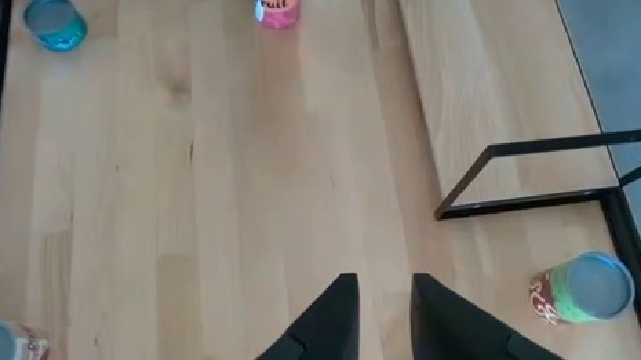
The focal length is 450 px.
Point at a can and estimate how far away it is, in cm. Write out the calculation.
Location: (582, 291)
Edges: (536, 311), (629, 272)
Span in the image = sqrt((629 - 536)^2 + (311 - 272)^2) = 101 px
Physical span: about 10.0 cm
Depth = focal length * physical span / span in the image = 450 * 10.0 / 101 = 44.6 cm
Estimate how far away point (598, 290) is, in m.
0.422
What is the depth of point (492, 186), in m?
0.490
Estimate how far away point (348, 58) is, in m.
0.590
